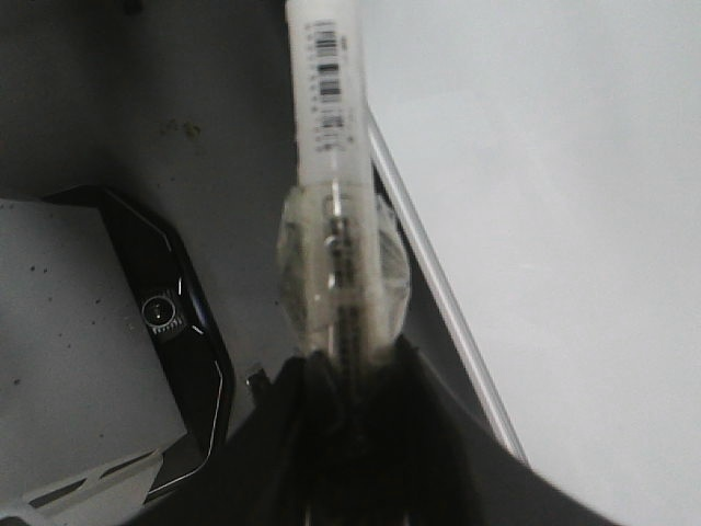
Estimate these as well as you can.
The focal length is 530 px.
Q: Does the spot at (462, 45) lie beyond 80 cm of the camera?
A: No.
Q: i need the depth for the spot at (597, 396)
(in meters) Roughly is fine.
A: 0.34 m.
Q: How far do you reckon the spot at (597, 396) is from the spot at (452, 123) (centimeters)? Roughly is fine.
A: 20 cm.
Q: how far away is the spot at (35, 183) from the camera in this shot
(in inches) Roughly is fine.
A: 34 in.
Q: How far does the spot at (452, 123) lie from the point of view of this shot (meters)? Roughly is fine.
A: 0.36 m.
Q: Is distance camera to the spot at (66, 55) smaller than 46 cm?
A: No.
